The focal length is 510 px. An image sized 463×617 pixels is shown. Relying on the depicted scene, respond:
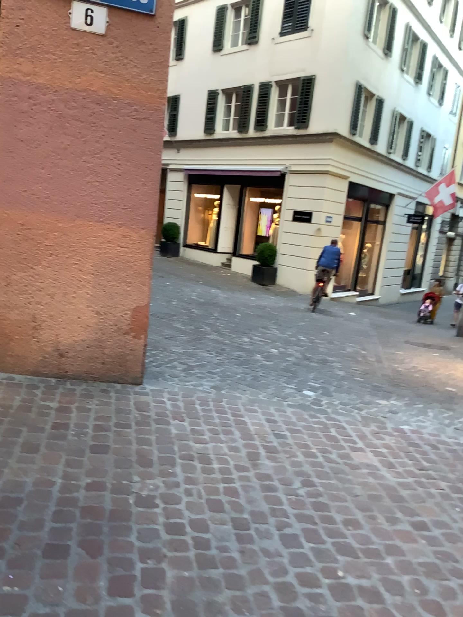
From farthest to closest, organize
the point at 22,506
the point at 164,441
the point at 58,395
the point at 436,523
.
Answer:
the point at 58,395 > the point at 164,441 > the point at 436,523 > the point at 22,506

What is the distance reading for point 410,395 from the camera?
4406 millimetres

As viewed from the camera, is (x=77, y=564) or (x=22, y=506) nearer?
(x=77, y=564)

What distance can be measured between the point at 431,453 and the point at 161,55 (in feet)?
9.68

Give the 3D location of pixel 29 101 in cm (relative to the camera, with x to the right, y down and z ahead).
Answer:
(-119, -118, 302)

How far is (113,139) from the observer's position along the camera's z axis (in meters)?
3.21

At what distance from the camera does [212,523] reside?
209 cm

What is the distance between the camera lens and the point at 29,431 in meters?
2.57

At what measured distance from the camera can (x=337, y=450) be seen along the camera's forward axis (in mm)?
2986

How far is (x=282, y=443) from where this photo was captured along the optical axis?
9.73 feet

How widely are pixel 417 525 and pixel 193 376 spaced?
6.67 ft

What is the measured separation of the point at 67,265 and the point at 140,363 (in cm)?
84

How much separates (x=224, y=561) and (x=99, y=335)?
6.22 ft

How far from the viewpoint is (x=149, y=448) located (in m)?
2.61

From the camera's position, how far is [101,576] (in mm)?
1698

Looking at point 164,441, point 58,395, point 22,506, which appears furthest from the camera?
point 58,395

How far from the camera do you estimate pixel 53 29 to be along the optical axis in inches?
117

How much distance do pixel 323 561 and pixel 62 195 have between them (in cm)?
248

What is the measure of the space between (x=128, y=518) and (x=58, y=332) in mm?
1620

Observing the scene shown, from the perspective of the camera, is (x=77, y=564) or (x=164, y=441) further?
(x=164, y=441)

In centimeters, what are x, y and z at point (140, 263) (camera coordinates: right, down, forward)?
(-60, -26, 338)

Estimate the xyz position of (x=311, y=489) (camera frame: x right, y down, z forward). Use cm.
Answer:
(39, 91, 250)

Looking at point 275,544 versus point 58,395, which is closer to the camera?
point 275,544
